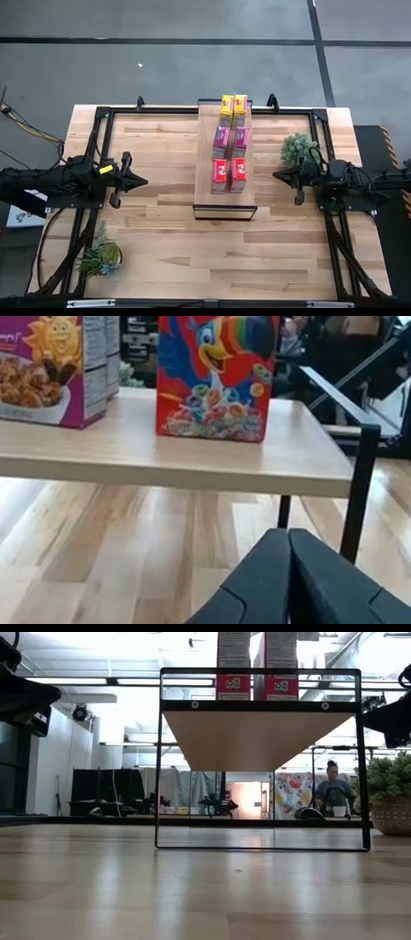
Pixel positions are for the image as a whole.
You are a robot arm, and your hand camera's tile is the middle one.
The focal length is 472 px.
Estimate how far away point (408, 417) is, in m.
0.79
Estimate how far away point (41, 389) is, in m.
0.29
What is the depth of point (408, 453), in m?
0.81
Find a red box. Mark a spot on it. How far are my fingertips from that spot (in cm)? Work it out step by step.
Where the fingertips would meet: at (292, 551), depth ≈ 11.0 cm
Red box: at (215, 335), depth ≈ 28.8 cm
Ahead = object depth - fingertip depth = 28.8 - 11.0 = 17.8 cm
Right of the fingertips ≈ -3.0 cm
Down from the fingertips ≈ -10.1 cm
Distance = √(ahead² + right² + down²) = √(17.8² + (-3.0)² + (-10.1)²) = 20.7 cm
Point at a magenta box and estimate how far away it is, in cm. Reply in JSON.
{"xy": [37, 322], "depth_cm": 27.4}
